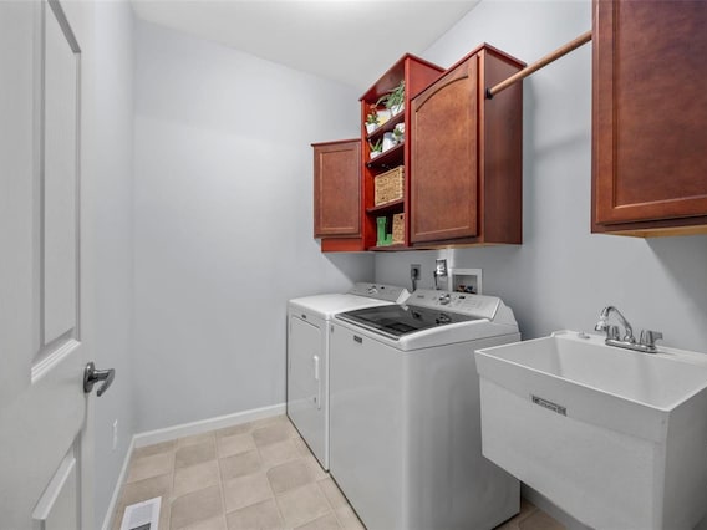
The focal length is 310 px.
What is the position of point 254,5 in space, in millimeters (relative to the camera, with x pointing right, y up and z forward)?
(-625, 1642, 1966)

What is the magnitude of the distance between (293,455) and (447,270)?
5.18 feet

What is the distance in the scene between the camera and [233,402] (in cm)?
241

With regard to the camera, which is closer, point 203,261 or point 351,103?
point 203,261

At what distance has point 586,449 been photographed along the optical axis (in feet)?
2.73

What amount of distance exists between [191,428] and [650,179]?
285 cm

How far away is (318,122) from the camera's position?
2.73 meters

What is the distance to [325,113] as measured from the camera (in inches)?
109

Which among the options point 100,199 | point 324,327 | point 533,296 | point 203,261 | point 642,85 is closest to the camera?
point 642,85

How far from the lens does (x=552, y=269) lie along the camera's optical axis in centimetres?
151

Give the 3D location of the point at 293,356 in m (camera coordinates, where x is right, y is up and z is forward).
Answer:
(-0.46, -0.70, 2.39)

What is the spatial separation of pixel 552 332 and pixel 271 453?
72.6 inches

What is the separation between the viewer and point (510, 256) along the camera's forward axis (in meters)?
1.71

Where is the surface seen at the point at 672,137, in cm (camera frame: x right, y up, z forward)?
(89, 35, 85)

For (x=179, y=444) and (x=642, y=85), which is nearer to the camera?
(x=642, y=85)

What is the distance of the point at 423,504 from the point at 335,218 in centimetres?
192

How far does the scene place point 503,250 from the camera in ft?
5.74

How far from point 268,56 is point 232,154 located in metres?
0.85

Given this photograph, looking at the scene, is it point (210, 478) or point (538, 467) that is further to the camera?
point (210, 478)

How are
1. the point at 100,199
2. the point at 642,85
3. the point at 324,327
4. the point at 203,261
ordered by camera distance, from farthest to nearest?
the point at 203,261
the point at 324,327
the point at 100,199
the point at 642,85

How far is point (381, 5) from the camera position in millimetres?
1966

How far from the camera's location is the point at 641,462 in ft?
2.39

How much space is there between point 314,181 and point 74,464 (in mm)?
2280
